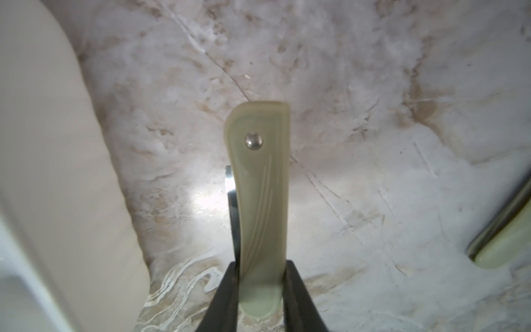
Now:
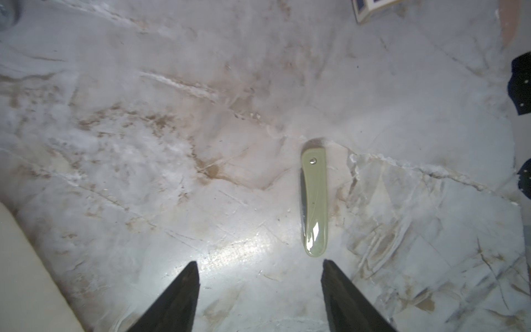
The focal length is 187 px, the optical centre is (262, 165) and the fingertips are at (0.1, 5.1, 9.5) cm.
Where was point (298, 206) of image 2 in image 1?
[496, 205]
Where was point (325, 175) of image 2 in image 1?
out of view
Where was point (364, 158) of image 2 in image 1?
out of view
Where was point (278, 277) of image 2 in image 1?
[410, 272]
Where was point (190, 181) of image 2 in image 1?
[383, 113]
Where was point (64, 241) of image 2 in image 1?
[150, 136]
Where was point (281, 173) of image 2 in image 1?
[511, 150]
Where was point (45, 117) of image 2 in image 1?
out of view
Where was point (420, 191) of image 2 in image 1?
out of view
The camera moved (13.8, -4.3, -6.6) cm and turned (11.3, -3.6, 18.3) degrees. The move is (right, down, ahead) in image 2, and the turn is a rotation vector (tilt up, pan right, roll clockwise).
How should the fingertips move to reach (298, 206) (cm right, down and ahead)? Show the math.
Same point in image 1: (496, 205)
Lens distortion: small
Without the rotation = (496, 205) rotated by (-11.3, 3.6, -18.3) degrees = (542, 162)
Parallax in x = 542 − 298 = 244 px
Pixels from centre = 542 − 262 = 280 px
Depth = (focal length × move right − pixels from centre × move ahead) / parallax = (187 × 13.8 − 280 × (-6.6)) / 244 = (2580.6 − (-1848)) / 244 = 4428.6 / 244 = 18.2 cm
Right of the camera ≈ 3.6 cm
Down from the camera ≈ 3.8 cm
From the fingertips = (right, down, depth) − fingertips = (3.6, 3.8, 18.2) − (0.1, 5.1, 9.5) = (3.5, -1.3, 8.7) cm
Between the fingers? no
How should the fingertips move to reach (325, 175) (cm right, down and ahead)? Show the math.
Same point in image 1: out of view, so can't triangulate
Depth by eye ≈ 16.7 cm
Right of the camera = (x − centre x) × depth / focal length = (325 − 262) × 16.7 / 187 = 5.6 cm
Down from the camera = (y − centre y) × depth / focal length = (175 − 165) × 16.7 / 187 = 0.9 cm
From the fingertips = (right, down, depth) − fingertips = (5.6, 0.9, 16.7) − (0.1, 5.1, 9.5) = (5.5, -4.2, 7.2) cm
Between the fingers? no
